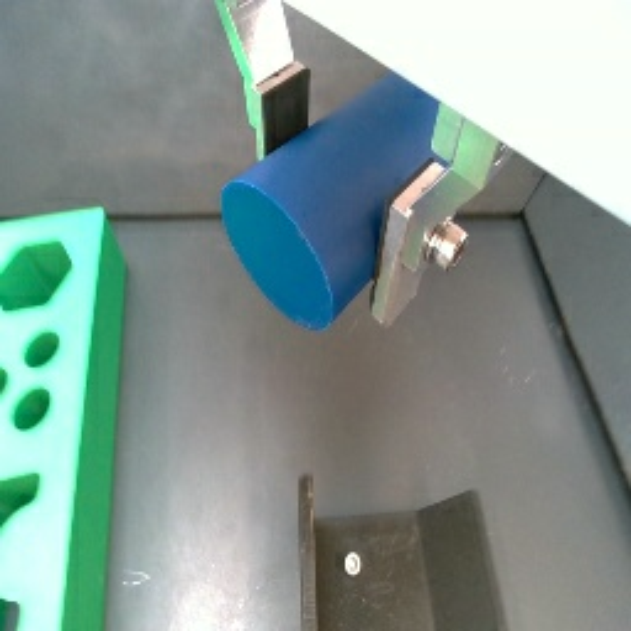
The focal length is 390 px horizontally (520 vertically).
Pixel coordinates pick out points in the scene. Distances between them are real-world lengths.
Measured point to point, pixel x=469, y=457 and pixel x=109, y=597 are 244 mm apart.
Measured point to point, pixel x=240, y=227 and pixel x=343, y=491 are 173 mm apart.
Measured point to point, pixel x=237, y=393 and pixel x=464, y=592 are 175 mm apart.
